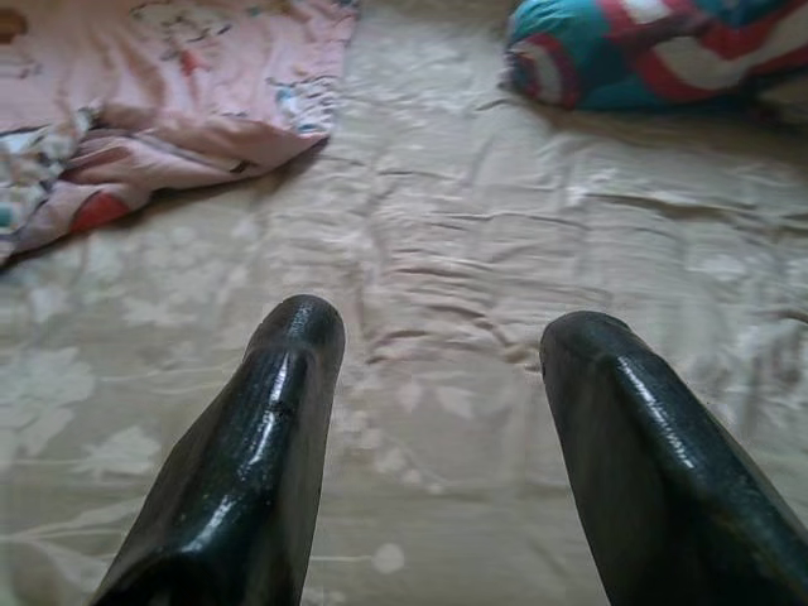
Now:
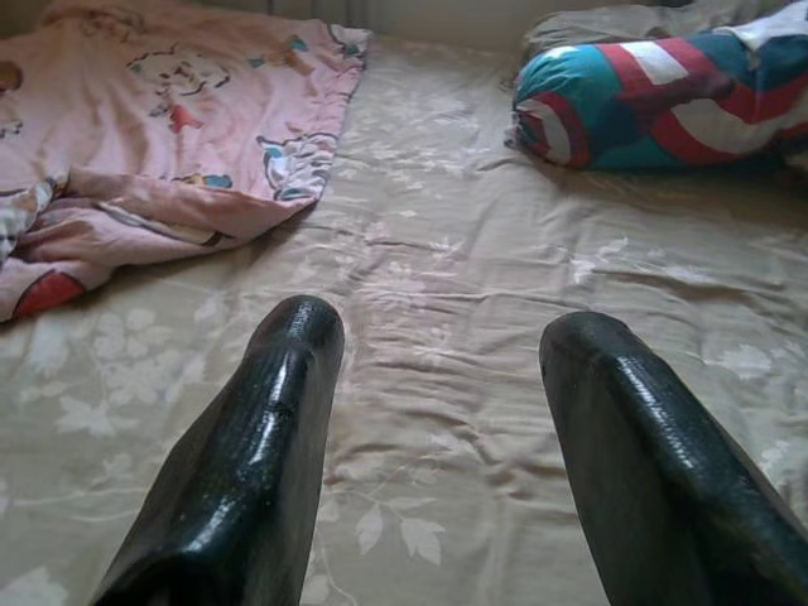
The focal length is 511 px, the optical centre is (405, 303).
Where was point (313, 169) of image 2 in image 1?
[323, 108]
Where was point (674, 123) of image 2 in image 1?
[657, 60]
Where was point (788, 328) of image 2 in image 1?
[760, 241]
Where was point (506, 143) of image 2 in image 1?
[500, 85]
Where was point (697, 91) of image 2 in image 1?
[678, 29]
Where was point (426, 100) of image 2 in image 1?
[420, 48]
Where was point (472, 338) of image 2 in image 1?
[482, 250]
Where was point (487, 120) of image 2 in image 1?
[480, 66]
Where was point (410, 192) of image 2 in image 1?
[415, 129]
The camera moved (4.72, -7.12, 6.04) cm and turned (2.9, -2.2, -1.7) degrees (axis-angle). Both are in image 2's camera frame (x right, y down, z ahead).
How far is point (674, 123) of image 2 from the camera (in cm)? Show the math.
In image 1: (657, 60)
Lens distortion: small
Corrected for the turn = (657, 60) rotated by (-2.9, 2.2, 1.7) degrees = (683, 94)
Shift in y = 94 − 123 = -29 px
Pixels from centre = 94 − 303 = -209 px
Depth = (focal length × move down − pixels from centre × move ahead) ÷ shift = (511 × (-7.12) − (-209) × 6.04) ÷ (-29) = (-3638.32 − (-1262.36)) ÷ (-29) = -2375.96 ÷ (-29) = 81.9 cm
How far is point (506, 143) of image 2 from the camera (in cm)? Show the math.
In image 1: (500, 85)
Lens distortion: small
Corrected for the turn = (500, 85) rotated by (-2.9, 2.2, 1.7) degrees = (524, 116)
Shift in y = 116 − 143 = -27 px
Pixels from centre = 116 − 303 = -187 px
Depth = (focal length × move down − pixels from centre × move ahead) ÷ shift = (511 × (-7.12) − (-187) × 6.04) ÷ (-27) = (-3638.32 − (-1129.48)) ÷ (-27) = -2508.84 ÷ (-27) = 92.9 cm
